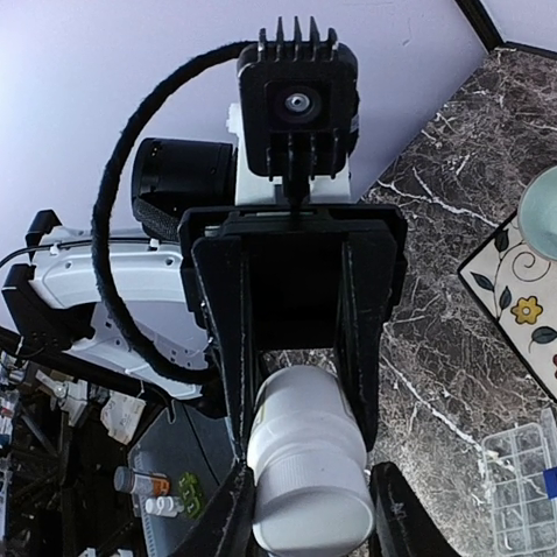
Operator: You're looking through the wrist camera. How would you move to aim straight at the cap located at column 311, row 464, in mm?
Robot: Jog 1 mm to the left and 15 mm up.
